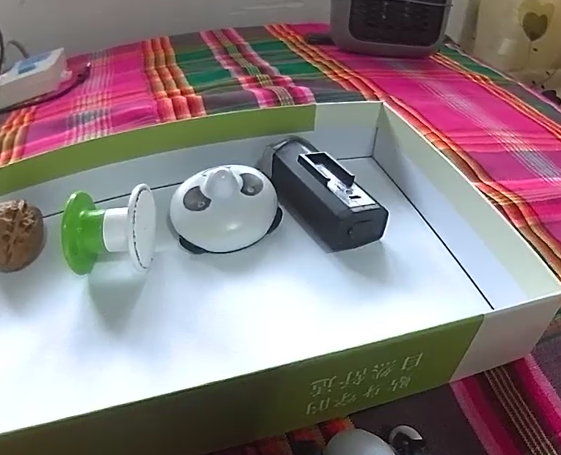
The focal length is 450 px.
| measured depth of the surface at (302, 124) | 22.5 centimeters. |
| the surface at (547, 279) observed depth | 12.8 centimeters. |
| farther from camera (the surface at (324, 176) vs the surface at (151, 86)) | The surface at (151, 86). |
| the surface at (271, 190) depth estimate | 19.2 centimeters. |
